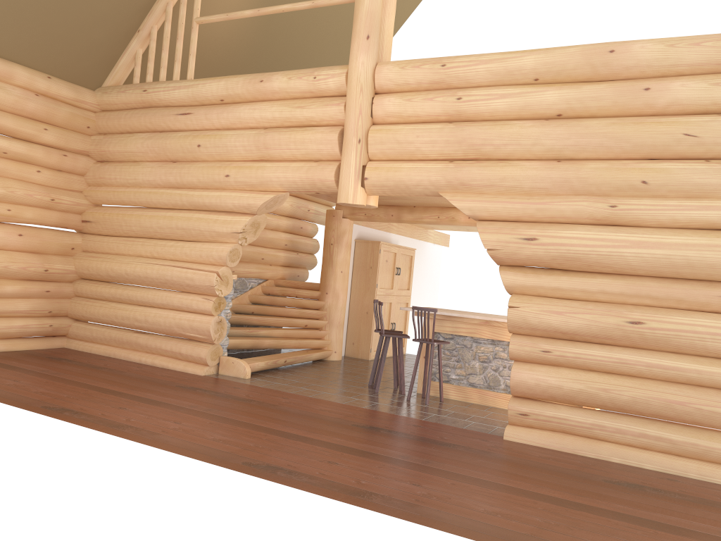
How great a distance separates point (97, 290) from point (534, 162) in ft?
23.9

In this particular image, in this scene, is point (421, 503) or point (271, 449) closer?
point (421, 503)

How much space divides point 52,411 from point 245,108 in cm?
496

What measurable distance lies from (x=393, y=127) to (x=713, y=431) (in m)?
4.94

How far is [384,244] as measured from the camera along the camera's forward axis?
1278 cm

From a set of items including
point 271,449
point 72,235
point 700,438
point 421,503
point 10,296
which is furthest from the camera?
point 72,235

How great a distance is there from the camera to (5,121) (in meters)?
9.28

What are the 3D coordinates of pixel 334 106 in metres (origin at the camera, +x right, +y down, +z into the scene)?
(-0.35, -2.21, 8.42)

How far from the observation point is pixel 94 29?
989 cm

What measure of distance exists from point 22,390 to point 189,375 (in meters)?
2.39

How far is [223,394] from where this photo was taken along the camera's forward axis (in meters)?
8.00

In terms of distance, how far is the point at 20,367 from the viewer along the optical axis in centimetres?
851

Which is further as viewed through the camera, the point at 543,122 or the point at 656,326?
the point at 543,122

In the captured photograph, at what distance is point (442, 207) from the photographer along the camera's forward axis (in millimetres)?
11160

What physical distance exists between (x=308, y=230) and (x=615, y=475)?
8789 millimetres

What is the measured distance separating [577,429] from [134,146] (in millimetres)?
7815

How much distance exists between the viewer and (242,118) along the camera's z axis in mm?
9177

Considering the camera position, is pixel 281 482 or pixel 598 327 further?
pixel 598 327

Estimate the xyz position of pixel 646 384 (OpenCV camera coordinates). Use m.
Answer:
(2.95, 1.17, 6.45)

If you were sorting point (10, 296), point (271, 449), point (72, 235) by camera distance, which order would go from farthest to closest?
1. point (72, 235)
2. point (10, 296)
3. point (271, 449)

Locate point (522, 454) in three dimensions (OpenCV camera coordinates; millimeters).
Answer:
(1665, 1889, 6406)

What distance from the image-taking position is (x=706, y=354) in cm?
626

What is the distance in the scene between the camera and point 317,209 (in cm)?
1358
